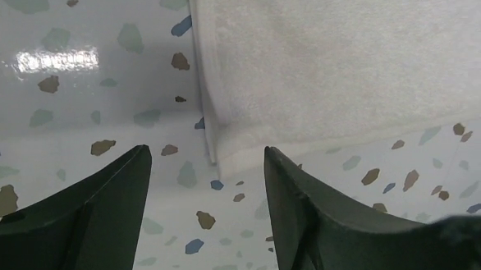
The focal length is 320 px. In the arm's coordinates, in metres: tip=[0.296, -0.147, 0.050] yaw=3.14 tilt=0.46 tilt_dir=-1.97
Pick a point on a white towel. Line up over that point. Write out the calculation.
White towel: pixel (336, 8)
Going straight down, the gripper lands at: (195, 113)
Offset right in the image ≈ 0.079 m
Offset up in the image ≈ 0.057 m
Image right, in the arm's axes = (cos(yaw), sin(yaw)) = (cos(3.14), sin(3.14)) = (-1.000, 0.002)
Image up, in the arm's axes = (-sin(yaw), cos(yaw)) = (-0.002, -1.000)
Move = offset right * image right + offset up * image up = 0.079 * (-1.000, 0.002) + 0.057 * (-0.002, -1.000) = (-0.079, -0.057) m
Goal = tip + move = (0.296, -0.147) + (-0.079, -0.057) = (0.217, -0.204) m
Length of the move = sqrt((-0.079)^2 + (-0.057)^2) = 0.097 m
Lined up before moving (within 0.02 m)? 0.097 >= 0.02, so no
